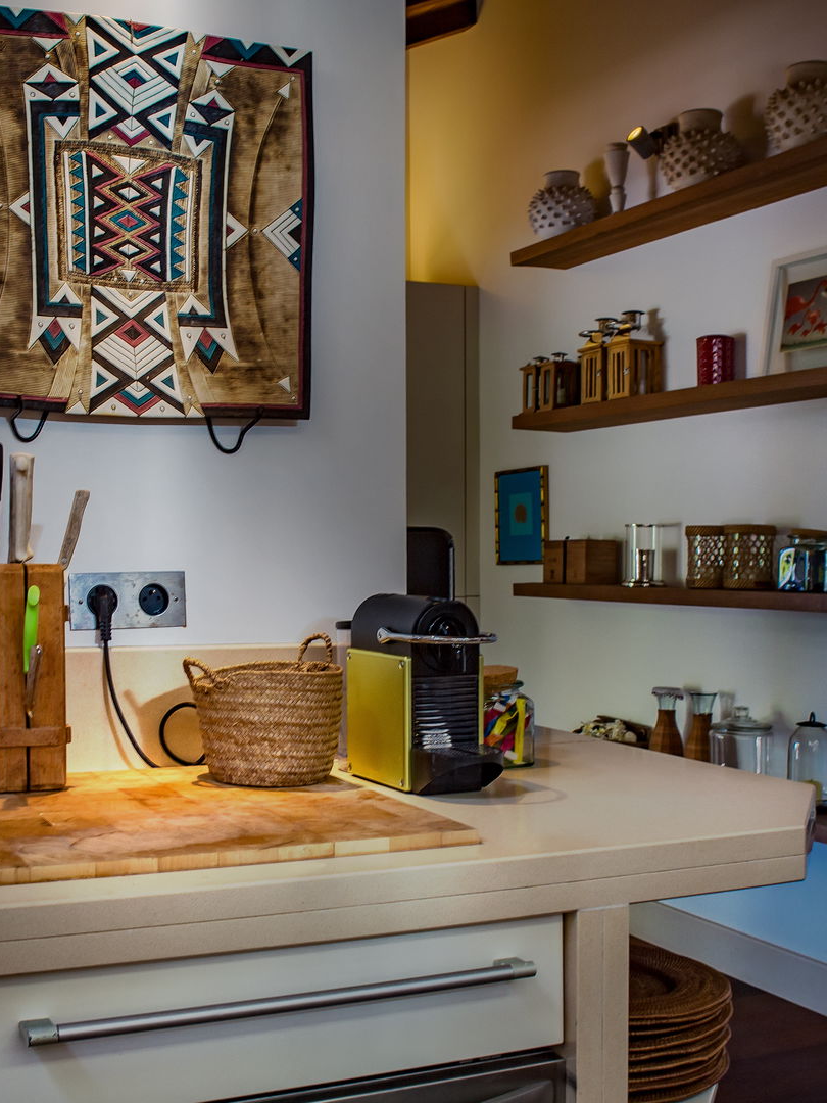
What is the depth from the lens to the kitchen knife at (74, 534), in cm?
179.4
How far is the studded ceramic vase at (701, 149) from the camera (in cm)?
377.5
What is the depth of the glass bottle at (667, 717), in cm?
407.0
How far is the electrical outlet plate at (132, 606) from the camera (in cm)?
197.0
